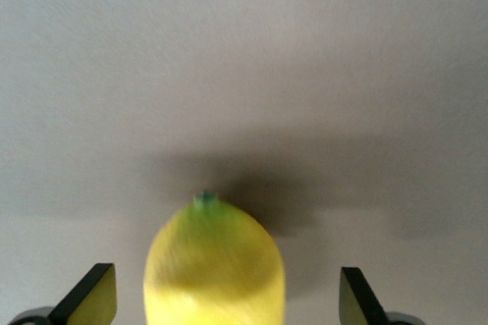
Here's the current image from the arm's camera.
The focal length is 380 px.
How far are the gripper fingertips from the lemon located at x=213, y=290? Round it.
3 cm
